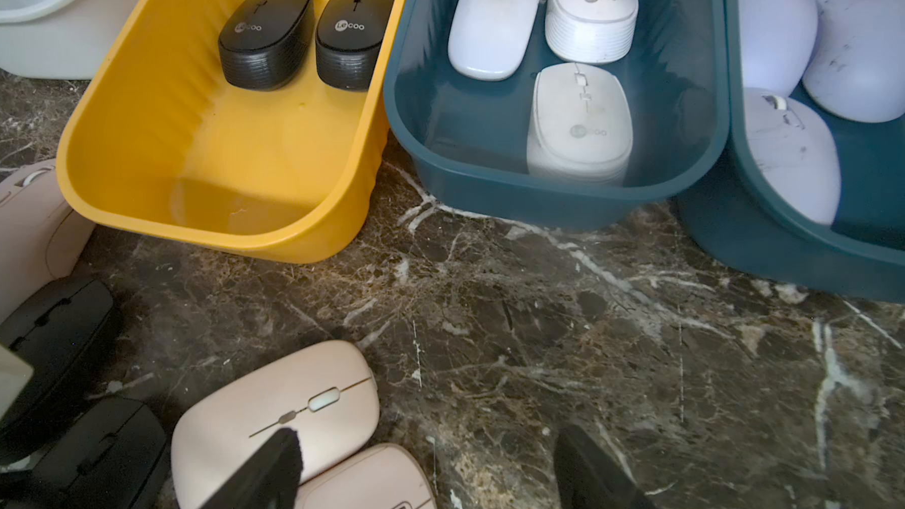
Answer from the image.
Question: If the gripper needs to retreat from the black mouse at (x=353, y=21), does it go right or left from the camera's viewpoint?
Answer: Right.

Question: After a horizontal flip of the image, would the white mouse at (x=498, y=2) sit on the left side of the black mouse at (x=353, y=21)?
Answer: Yes.

